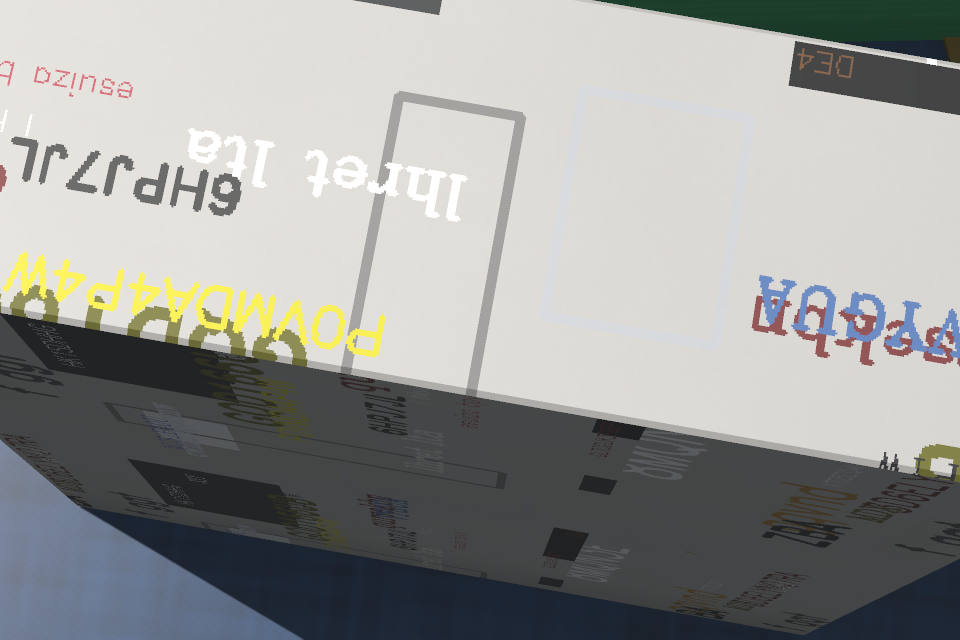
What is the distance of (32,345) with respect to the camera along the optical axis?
0.314m

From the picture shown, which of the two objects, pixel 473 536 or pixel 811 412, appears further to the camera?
pixel 473 536

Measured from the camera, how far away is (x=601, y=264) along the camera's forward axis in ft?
0.972

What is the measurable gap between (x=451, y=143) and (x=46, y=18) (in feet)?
0.194

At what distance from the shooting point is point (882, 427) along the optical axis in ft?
0.958

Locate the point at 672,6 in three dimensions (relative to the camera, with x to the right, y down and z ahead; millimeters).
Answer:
(45, -74, 513)

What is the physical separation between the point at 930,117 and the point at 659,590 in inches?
7.52

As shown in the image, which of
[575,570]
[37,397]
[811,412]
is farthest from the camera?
[575,570]

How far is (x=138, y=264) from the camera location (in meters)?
0.295

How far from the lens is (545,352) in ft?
0.962

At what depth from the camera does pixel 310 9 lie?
11.95 inches

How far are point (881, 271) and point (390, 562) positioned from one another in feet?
0.769

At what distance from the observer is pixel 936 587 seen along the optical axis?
1.674 ft

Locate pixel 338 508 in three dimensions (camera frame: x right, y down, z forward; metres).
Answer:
(-0.028, 0.037, 0.431)

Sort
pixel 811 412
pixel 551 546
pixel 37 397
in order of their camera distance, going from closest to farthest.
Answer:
pixel 811 412 → pixel 37 397 → pixel 551 546

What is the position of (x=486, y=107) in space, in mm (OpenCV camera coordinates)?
(1, -29, 301)

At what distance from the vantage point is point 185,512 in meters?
0.485

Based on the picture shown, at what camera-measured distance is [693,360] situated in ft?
0.963

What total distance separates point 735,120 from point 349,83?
54 mm

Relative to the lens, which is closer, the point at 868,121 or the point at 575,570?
the point at 868,121

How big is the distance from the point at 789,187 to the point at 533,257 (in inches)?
1.44

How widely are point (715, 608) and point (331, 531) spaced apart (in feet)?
0.288

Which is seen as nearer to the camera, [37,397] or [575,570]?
[37,397]
